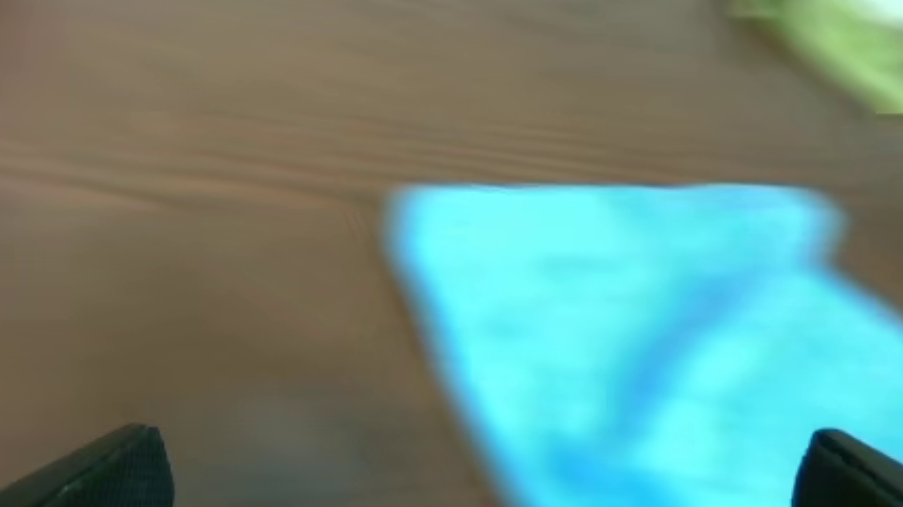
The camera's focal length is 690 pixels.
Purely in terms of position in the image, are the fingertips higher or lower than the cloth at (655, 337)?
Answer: lower
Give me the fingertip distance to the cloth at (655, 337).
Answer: ~25.6 centimetres
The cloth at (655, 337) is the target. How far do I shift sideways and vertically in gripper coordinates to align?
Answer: right by 8.8 centimetres; down by 12.6 centimetres
